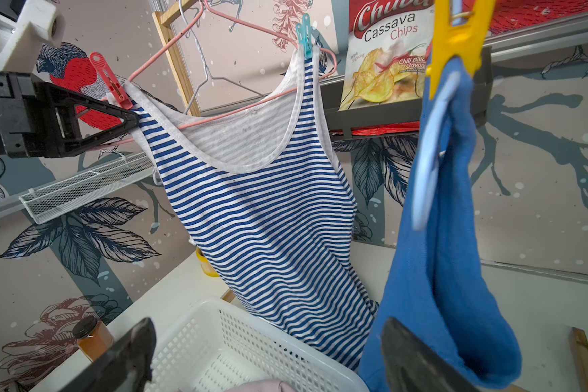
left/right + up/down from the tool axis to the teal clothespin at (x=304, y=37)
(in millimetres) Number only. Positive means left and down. [-52, -138]
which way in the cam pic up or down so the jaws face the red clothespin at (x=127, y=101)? up
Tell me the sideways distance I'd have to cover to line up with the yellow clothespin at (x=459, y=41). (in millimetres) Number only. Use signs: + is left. -82
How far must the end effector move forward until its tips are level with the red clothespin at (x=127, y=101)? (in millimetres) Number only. 228
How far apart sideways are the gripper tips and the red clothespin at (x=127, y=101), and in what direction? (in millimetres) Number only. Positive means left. +170
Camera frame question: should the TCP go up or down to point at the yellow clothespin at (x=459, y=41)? up
